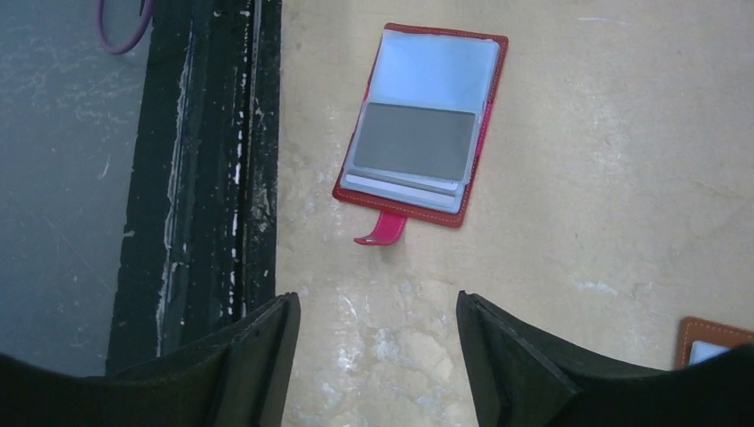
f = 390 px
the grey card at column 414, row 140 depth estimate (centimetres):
29.4
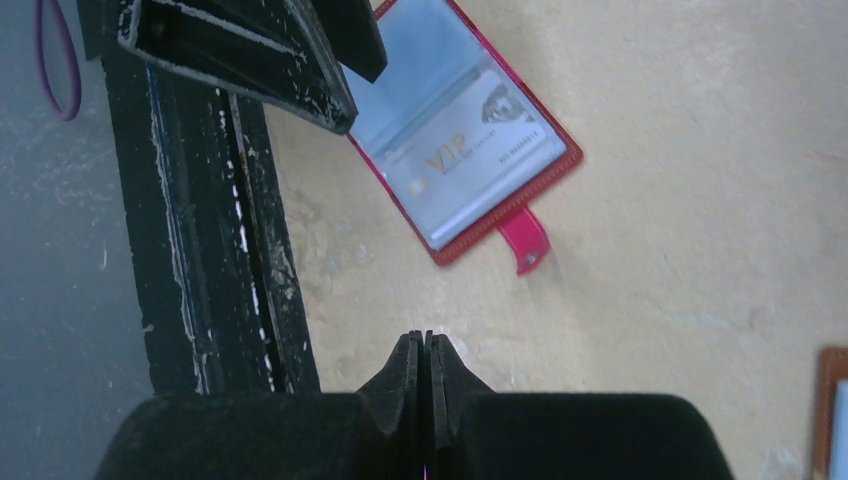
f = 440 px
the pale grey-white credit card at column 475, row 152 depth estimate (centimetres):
24.9
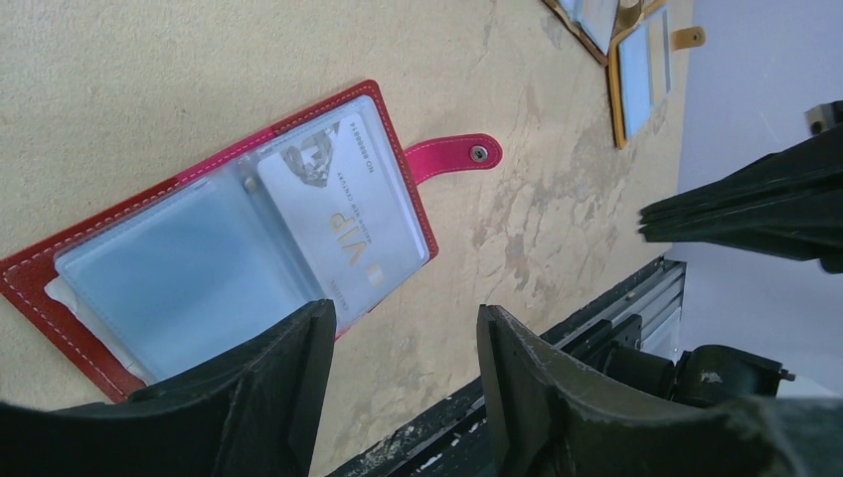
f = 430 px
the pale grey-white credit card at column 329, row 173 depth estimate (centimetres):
19.0
